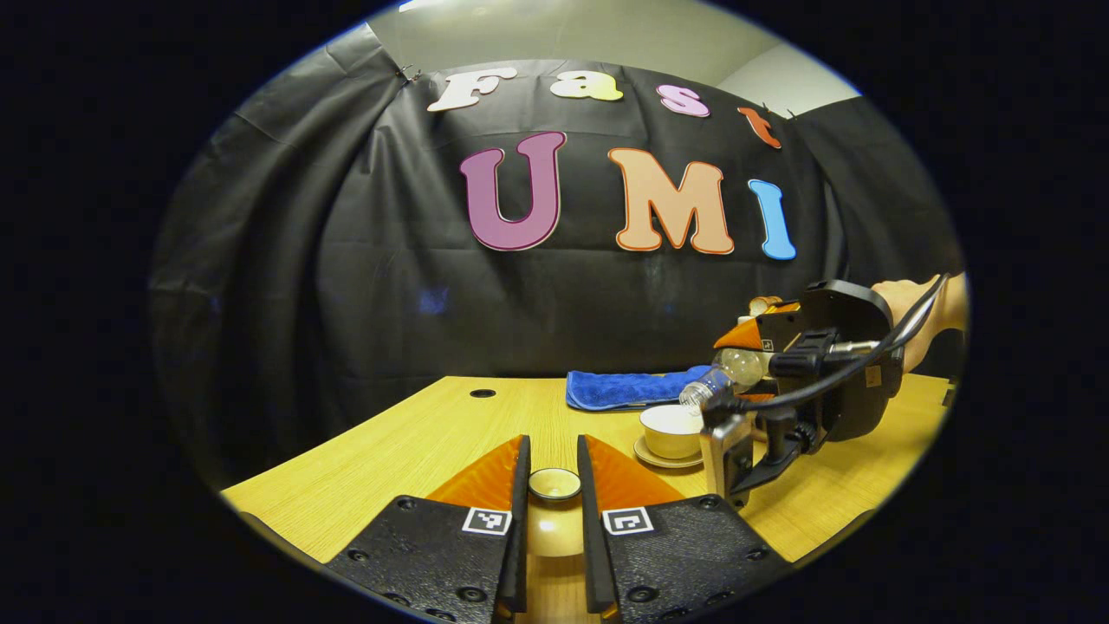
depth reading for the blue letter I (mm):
589
